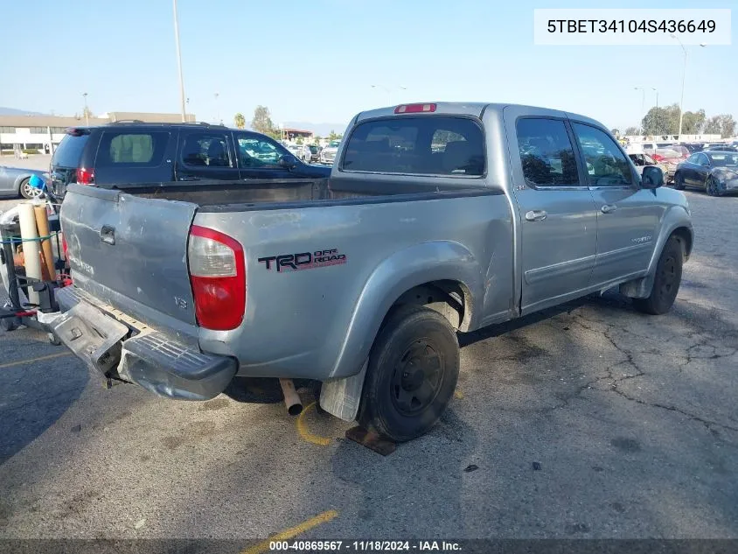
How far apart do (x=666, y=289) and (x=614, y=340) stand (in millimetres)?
1111

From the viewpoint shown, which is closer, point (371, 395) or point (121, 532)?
point (121, 532)

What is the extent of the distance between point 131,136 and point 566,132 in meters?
6.28

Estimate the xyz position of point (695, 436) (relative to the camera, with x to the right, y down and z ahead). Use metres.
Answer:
(1.97, 0.96, 3.63)

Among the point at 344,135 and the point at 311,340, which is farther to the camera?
the point at 344,135

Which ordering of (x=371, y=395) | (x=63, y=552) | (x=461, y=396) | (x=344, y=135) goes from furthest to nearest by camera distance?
1. (x=344, y=135)
2. (x=461, y=396)
3. (x=371, y=395)
4. (x=63, y=552)

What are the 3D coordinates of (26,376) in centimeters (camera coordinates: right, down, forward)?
(-253, 74, 444)

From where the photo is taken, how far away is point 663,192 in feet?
18.6

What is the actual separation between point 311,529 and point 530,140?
2927mm

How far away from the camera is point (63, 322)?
11.5 feet

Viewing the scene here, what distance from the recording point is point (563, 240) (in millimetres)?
4311

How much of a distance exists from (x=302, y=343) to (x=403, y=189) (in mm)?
1912

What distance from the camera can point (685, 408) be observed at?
158 inches

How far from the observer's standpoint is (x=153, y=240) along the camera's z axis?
2846 millimetres

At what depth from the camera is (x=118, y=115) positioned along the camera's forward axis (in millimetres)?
69584

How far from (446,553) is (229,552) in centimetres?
94

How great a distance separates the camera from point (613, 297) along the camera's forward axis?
6795mm

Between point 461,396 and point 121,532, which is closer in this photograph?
point 121,532

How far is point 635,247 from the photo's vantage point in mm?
5237

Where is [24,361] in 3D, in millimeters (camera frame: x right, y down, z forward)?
(-2714, 667, 4732)

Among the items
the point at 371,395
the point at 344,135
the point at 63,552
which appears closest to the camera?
the point at 63,552

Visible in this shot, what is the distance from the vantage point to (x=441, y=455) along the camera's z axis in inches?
134

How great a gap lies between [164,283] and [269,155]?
23.7ft
